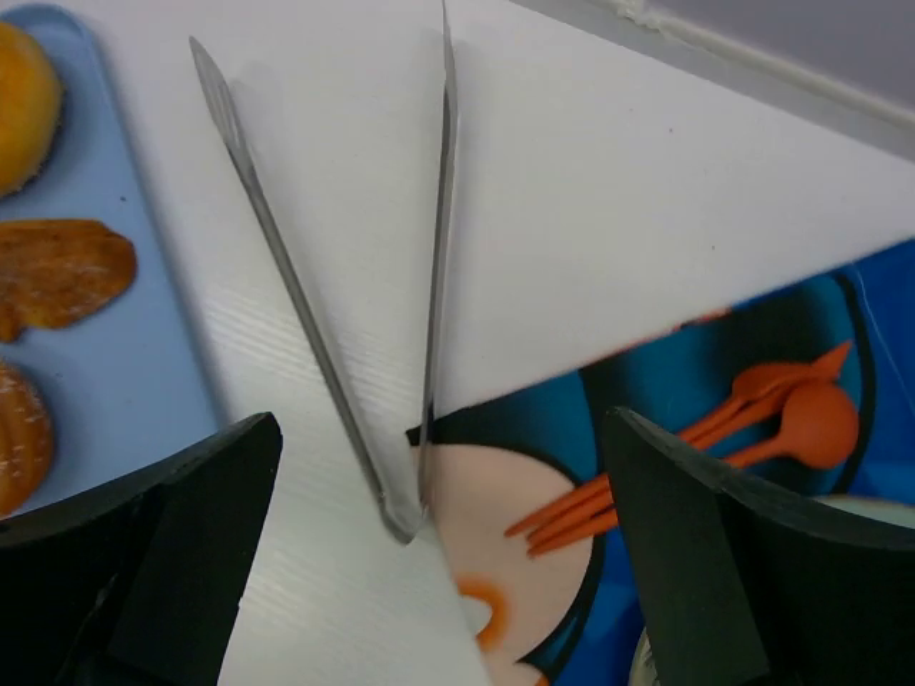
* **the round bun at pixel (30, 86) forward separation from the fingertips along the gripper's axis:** 7.9 inches
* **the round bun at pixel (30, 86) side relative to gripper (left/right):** left
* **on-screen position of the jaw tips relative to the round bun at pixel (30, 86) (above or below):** below
